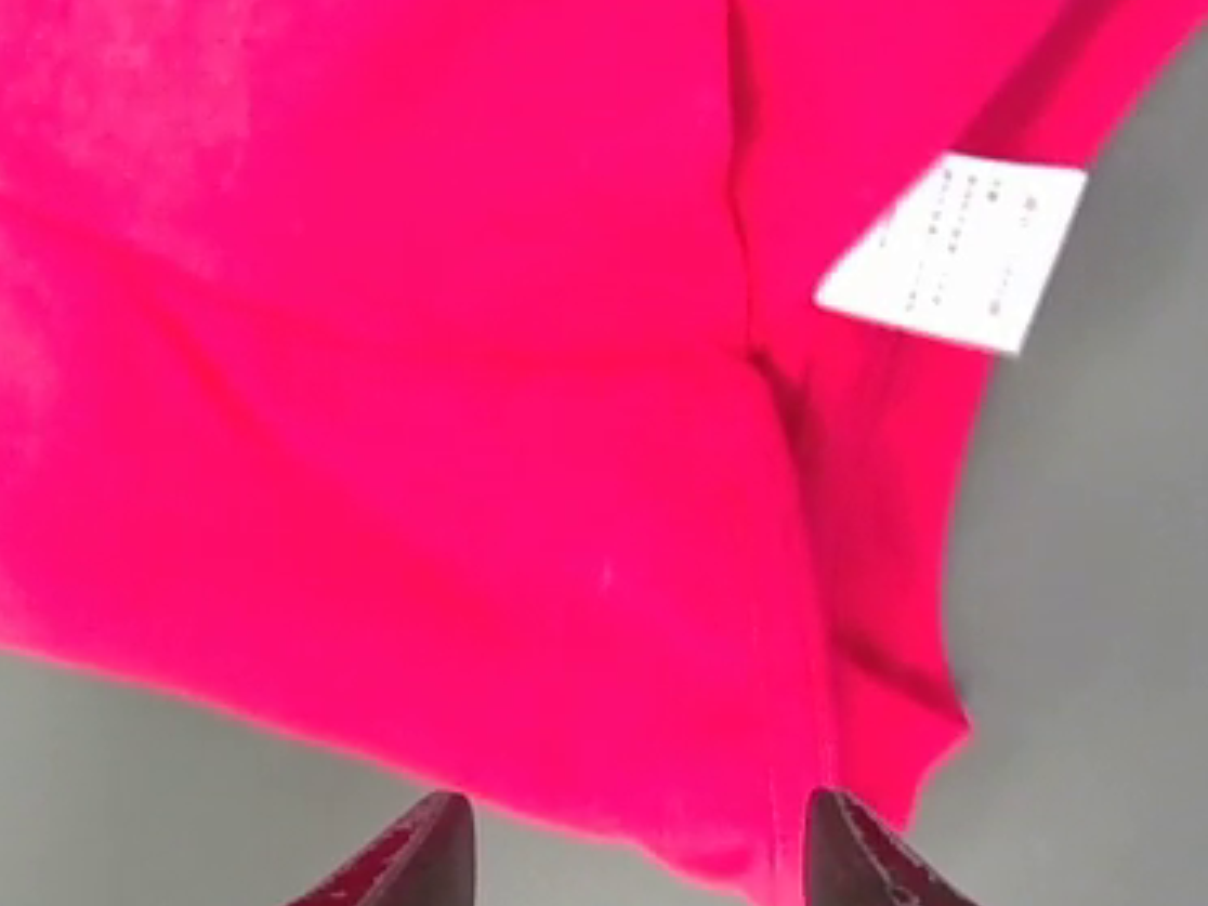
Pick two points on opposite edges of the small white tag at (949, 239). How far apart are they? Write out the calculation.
Actual size ≈ 2.5 cm
Edge pixels: (925, 333), (972, 157)
Size in the image = √((972 − 925)² + (333 − 157)²) = 182 px
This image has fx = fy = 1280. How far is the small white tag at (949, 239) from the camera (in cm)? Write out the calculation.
Depth = focal length × actual size ÷ size in the image = 1280 × 2.5 ÷ 182 = 17.6 cm
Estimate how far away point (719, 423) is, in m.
0.196
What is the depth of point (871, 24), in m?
0.175
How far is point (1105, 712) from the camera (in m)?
0.220
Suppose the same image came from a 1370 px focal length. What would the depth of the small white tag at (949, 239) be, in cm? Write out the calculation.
Depth = focal length × actual size ÷ size in the image = 1370 × 2.5 ÷ 182 = 18.8 cm
